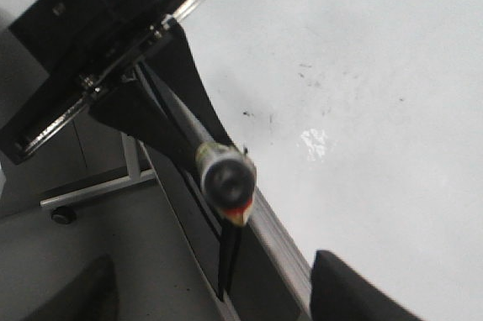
> Please estimate how far the marker end-on at pixel (226, 181) lies ahead of the gripper tips along its pointing axis. Use cm.
~5.0cm
> Compute the x-y correction (end-effector frame, no approach) needed to point the gripper at the marker end-on at pixel (226, 181). Use cm.
right 0.4cm, up 1.1cm
